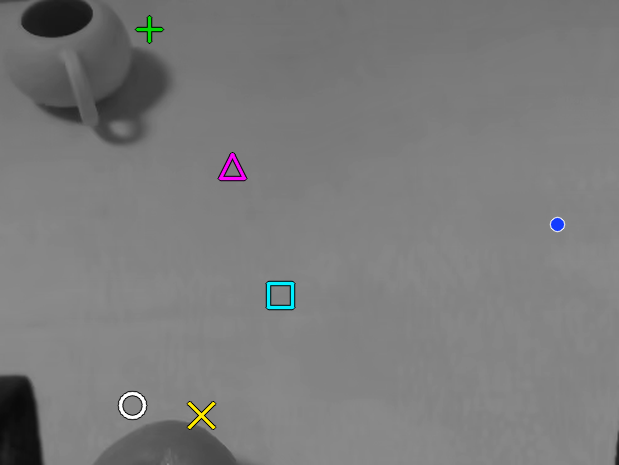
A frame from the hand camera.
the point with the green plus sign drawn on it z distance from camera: 61.3 cm.
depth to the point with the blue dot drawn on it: 48.0 cm.
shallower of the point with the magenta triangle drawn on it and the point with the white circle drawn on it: The point with the white circle drawn on it.
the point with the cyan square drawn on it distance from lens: 45.1 cm.
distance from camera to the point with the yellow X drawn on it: 40.4 cm.
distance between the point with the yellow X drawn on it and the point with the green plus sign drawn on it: 34.0 cm.
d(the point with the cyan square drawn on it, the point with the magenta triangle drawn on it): 11.1 cm.
